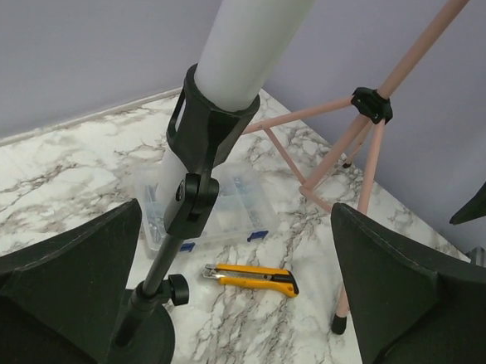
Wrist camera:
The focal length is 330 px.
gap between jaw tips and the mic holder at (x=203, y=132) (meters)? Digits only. 0.044
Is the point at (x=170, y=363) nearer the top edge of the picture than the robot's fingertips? No
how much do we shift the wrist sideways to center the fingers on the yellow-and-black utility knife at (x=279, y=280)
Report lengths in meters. 0.049 to the right
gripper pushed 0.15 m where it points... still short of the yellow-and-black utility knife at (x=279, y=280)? No
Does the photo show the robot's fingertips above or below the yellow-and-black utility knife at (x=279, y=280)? Above
